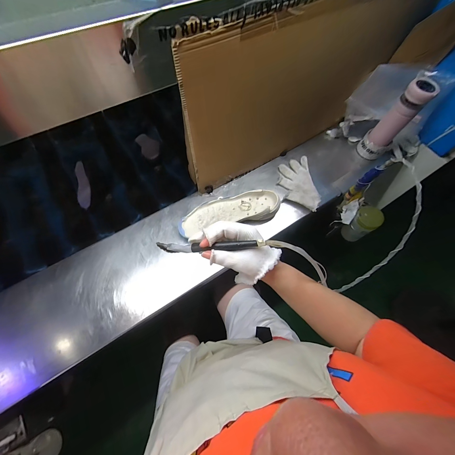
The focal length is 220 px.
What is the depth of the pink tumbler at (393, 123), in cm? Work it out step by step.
Edges: (431, 80), (361, 157)
Actual size across the line of sight ≈ 31.0 cm
Apparent size = √((431 - 361)² + (157 - 80)²) = 104 px
Depth = focal length · actual size / apparent size = 220 · 31.0 / 104 = 65.6 cm
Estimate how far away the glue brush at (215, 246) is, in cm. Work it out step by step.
Edges: (159, 248), (264, 245)
Actual size across the line of sight ≈ 15.7 cm
Apparent size = √((264 - 159)² + (248 - 245)²) = 105 px
Depth = focal length · actual size / apparent size = 220 · 15.7 / 105 = 32.9 cm
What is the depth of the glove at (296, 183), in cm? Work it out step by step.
Edges: (294, 159), (313, 212)
Actual size across the line of sight ≈ 16.7 cm
Apparent size = √((313 - 294)² + (212 - 159)²) = 56 px
Depth = focal length · actual size / apparent size = 220 · 16.7 / 56 = 65.6 cm
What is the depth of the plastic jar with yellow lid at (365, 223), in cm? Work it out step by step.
Edges: (346, 240), (378, 208)
Actual size across the line of sight ≈ 15.2 cm
Apparent size = √((378 - 346)² + (240 - 208)²) = 45 px
Depth = focal length · actual size / apparent size = 220 · 15.2 / 45 = 74.3 cm
